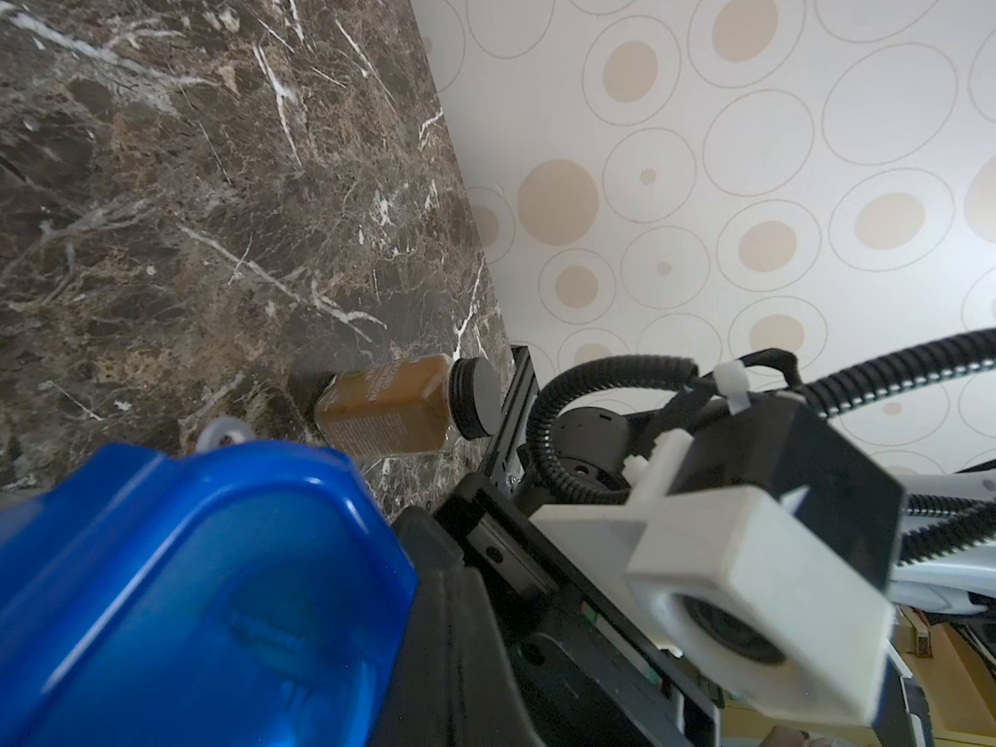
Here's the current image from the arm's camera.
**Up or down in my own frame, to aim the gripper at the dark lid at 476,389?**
Shift down.

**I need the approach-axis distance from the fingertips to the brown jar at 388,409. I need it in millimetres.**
153 mm forward.

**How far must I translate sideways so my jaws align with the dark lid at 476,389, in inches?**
0.7 in right.

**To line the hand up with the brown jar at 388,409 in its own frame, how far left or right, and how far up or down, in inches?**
Move 1.2 in left and 2.7 in down.

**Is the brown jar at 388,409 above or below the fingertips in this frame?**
In the frame, the brown jar at 388,409 is above the fingertips.

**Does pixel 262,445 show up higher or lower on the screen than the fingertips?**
Pixel 262,445 is higher in the photo.

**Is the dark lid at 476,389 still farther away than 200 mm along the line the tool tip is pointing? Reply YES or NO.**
NO.

